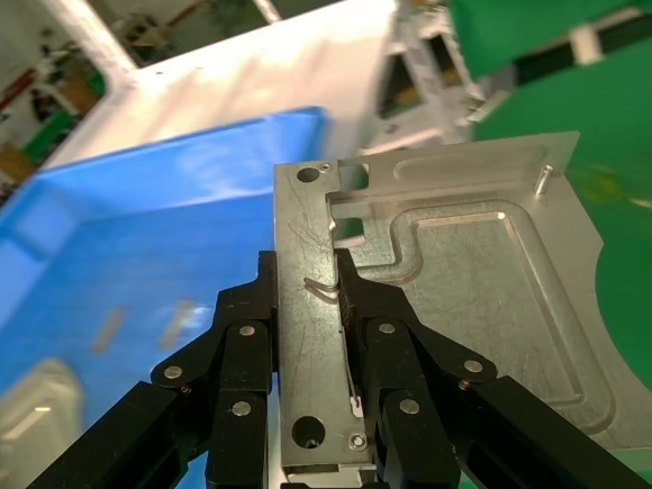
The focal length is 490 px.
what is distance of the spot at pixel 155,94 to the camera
About 71.8 cm.
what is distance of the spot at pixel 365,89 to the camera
About 49.6 cm.
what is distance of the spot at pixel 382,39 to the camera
About 55.5 cm.
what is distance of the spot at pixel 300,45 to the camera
About 64.5 cm.
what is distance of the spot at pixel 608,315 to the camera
About 53.3 cm.
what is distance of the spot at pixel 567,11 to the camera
About 139.2 cm.
